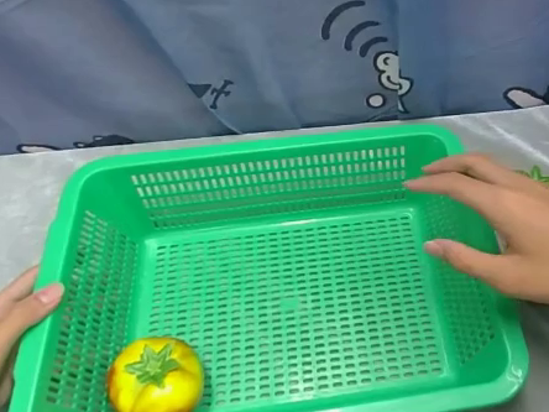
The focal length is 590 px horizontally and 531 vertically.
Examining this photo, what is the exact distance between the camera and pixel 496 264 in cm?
35.6

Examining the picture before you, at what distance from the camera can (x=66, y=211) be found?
544 millimetres

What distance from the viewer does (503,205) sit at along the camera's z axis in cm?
35.6

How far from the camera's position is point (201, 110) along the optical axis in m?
0.66

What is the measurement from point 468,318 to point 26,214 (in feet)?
1.51

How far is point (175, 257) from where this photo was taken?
24.35 inches

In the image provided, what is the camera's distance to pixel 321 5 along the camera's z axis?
55.8cm

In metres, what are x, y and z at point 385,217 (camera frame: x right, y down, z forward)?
(0.113, 0.014, 0.600)

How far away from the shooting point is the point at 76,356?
506 millimetres

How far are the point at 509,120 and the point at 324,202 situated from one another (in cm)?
25.0

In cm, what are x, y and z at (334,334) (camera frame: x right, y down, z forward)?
(5.5, 12.4, 54.8)

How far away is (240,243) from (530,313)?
0.28 metres

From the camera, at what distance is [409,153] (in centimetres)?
54.3

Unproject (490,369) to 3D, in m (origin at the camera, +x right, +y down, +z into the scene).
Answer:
(0.151, 0.127, 0.415)

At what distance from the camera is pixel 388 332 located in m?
0.54
